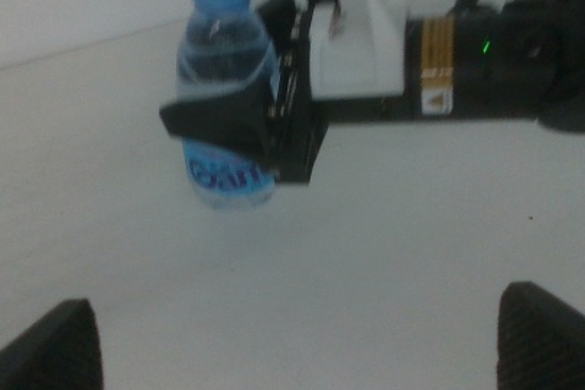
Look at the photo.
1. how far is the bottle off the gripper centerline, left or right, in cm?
4cm left
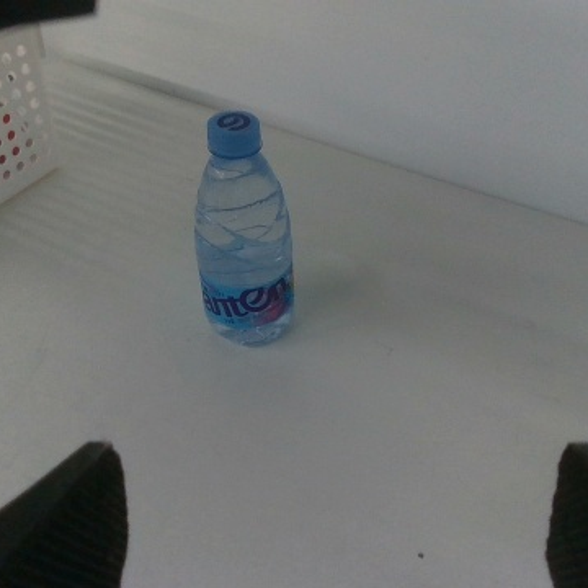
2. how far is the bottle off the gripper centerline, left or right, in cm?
5cm left
